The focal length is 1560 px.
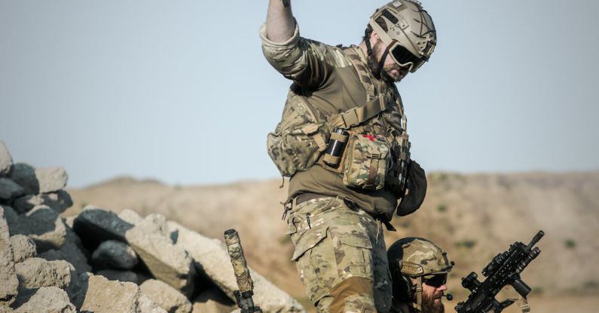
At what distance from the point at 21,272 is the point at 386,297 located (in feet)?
11.4

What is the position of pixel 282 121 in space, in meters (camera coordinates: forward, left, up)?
(10.80, 0.12, 0.24)

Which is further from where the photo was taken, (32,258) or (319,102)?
(32,258)

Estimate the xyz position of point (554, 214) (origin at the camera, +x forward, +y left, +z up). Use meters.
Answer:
(41.69, -6.84, -1.55)

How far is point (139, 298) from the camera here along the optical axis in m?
12.2

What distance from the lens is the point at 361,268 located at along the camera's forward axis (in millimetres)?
9672

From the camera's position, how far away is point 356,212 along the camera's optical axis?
10.4 m

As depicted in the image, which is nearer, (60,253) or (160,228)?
(60,253)

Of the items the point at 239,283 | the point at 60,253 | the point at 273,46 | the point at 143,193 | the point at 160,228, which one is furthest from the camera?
the point at 143,193

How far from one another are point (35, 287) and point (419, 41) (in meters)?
3.59

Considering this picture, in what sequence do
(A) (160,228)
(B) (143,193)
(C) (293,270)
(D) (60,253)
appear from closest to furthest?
1. (D) (60,253)
2. (A) (160,228)
3. (C) (293,270)
4. (B) (143,193)

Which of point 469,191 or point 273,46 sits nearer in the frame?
point 273,46

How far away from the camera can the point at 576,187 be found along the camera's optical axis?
147ft

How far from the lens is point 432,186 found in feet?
137

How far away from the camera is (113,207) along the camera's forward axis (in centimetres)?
4162

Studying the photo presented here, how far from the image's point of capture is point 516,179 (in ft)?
147

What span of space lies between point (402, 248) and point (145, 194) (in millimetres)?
32890

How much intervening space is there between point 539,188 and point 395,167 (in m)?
33.0

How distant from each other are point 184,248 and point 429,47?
698 cm

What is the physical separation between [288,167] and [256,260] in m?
27.0

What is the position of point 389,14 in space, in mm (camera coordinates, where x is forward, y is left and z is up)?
(10937, -635, 995)

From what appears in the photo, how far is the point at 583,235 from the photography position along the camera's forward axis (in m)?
39.8

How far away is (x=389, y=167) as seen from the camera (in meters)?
10.6
